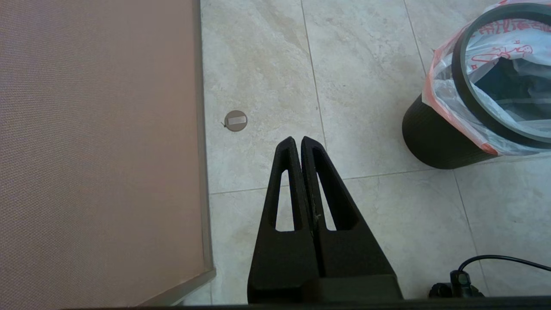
### What's the camera's distance to pixel (135, 165)?
372 mm

### the camera and pixel (255, 30) less than 400 mm apart?
no

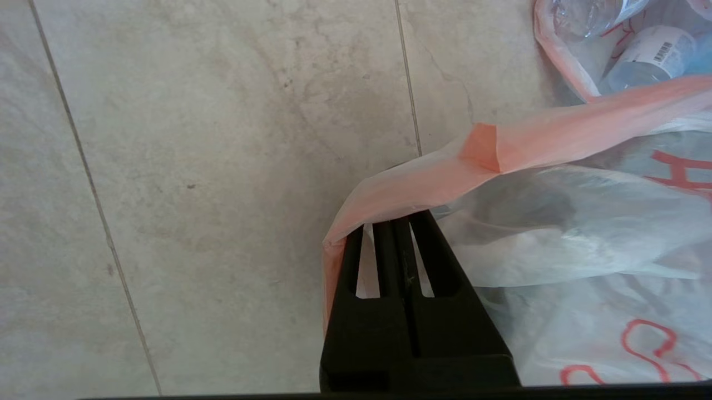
### What's the camera's distance to pixel (358, 54)?
350 mm

### the camera and pixel (413, 133) less than 900 mm apart?
yes

